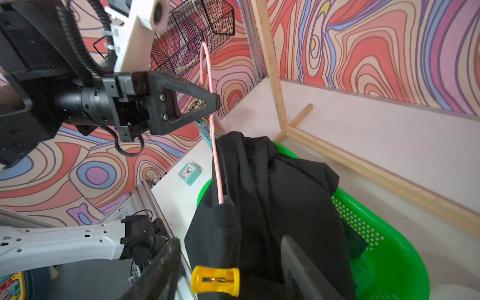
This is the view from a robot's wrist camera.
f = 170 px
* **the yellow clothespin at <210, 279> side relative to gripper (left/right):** left
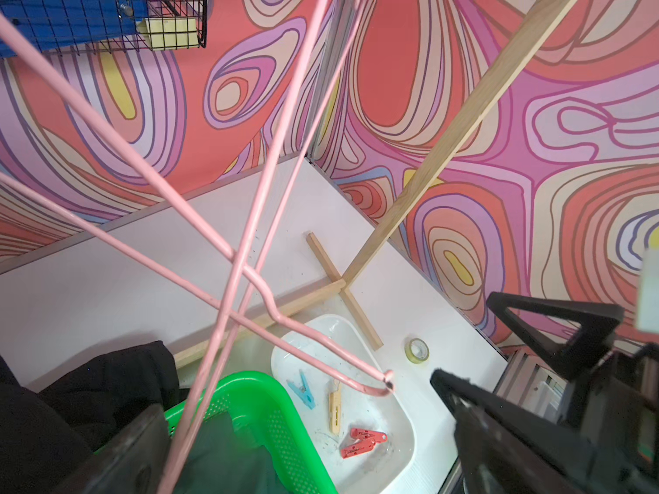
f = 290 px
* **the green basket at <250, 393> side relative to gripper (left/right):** left
